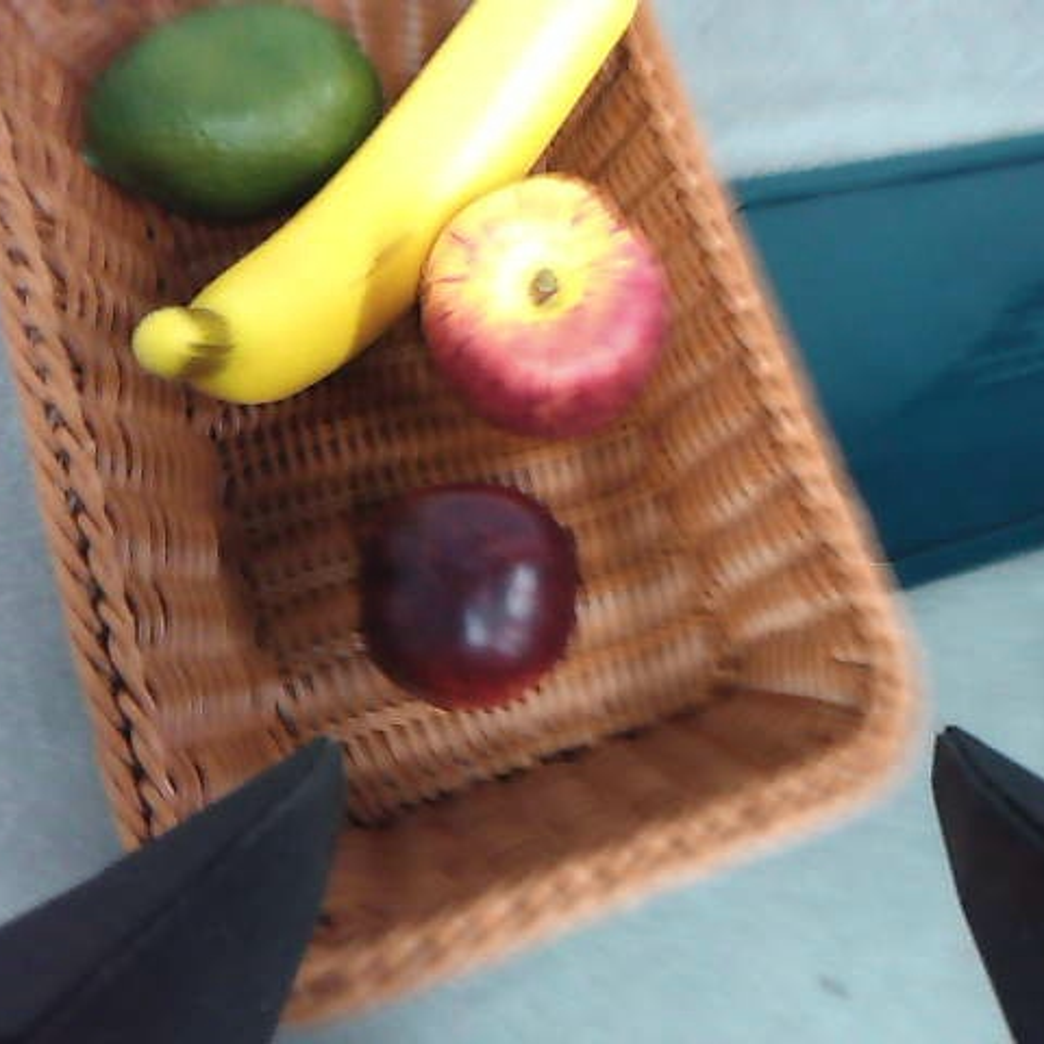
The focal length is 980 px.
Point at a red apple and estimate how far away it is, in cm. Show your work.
Location: (547, 294)
Endpoints: (455, 219), (635, 399)
Span in the image = √((635 - 455)² + (399 - 219)²) = 255 px
Physical span ≈ 6.8 cm
Depth = focal length · physical span / span in the image = 980 · 6.8 / 255 = 26.1 cm
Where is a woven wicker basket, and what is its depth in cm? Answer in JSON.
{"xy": [725, 705], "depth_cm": 30.0}
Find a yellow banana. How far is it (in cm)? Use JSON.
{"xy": [329, 281], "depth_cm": 27.0}
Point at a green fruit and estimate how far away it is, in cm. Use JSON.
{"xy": [238, 107], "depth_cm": 27.6}
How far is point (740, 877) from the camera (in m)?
0.305
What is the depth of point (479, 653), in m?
0.242
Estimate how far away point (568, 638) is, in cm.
26.2
